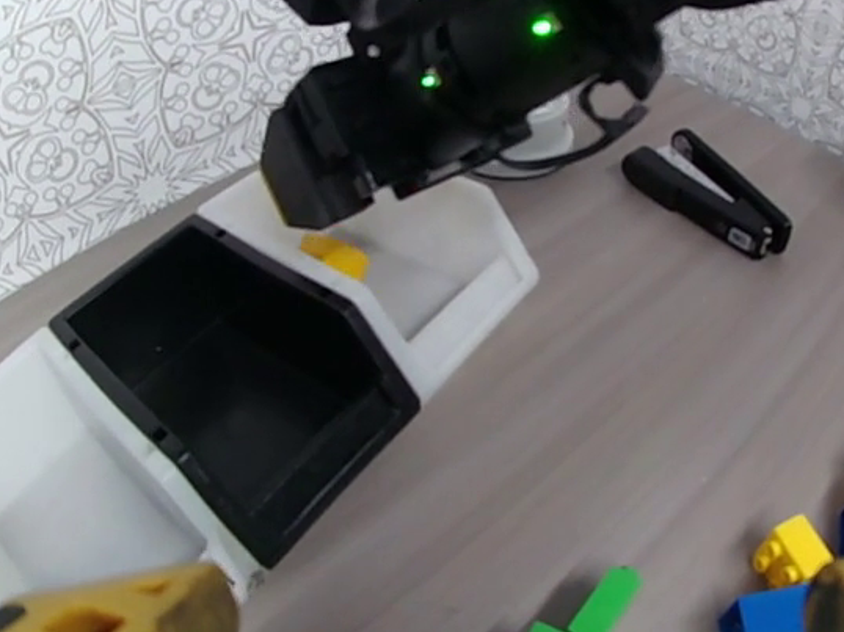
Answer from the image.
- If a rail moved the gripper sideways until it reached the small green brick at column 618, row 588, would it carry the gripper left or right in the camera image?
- Right.
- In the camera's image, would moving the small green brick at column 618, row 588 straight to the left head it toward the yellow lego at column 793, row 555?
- No.
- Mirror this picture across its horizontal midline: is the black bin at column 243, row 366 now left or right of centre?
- Left.
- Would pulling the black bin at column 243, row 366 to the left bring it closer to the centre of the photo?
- No.
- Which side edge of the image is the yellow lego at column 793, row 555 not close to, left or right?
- Left.
